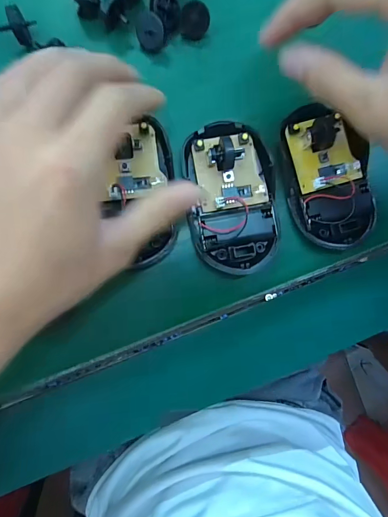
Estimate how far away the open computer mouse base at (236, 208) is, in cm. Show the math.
Edge pixels: (223, 121), (238, 276)
Real span ~ 10.0 cm
Span in pixels = sqrt((238 - 223)**2 + (276 - 121)**2) = 156 px
Focal length ~ 340 px
Distance from the camera = focal length * real span / span in pixels = 340 * 10.0 / 156 = 21.8 cm
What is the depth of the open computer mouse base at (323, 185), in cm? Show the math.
Edge pixels: (317, 103), (333, 250)
Real span ~ 9.8 cm
Span in pixels = sqrt((333 - 317)**2 + (250 - 103)**2) = 148 px
Distance from the camera = focal length * real span / span in pixels = 340 * 9.8 / 148 = 22.5 cm
